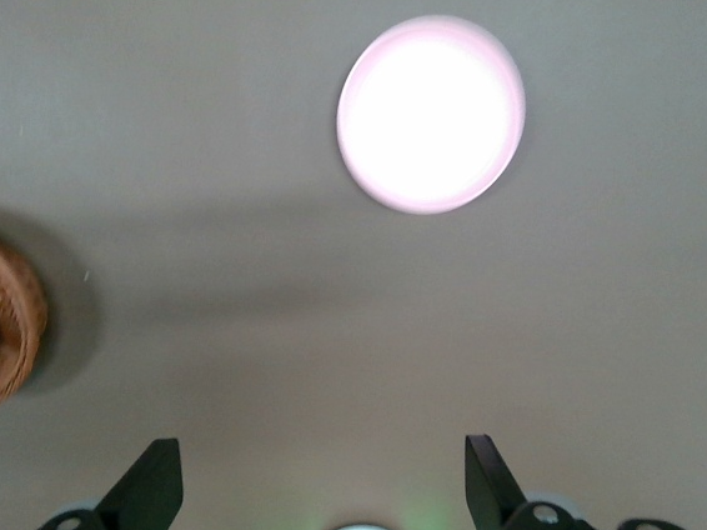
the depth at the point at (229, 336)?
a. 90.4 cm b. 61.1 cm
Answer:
b.
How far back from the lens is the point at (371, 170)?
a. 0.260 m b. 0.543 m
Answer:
b.
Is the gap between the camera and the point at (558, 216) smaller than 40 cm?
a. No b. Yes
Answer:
a.
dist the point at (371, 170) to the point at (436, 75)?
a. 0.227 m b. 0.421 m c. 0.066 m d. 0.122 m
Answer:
d.
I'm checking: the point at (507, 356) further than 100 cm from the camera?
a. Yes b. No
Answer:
b.
